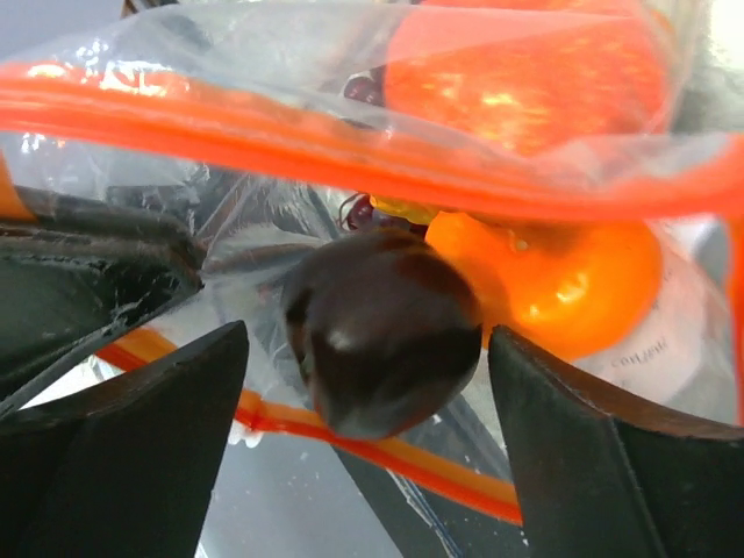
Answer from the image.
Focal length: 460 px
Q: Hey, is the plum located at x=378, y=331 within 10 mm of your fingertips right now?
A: no
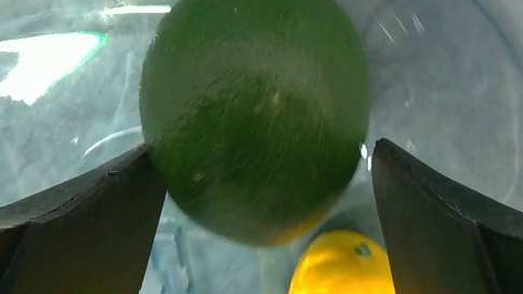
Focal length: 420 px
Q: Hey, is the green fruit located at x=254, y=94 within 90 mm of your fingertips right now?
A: yes
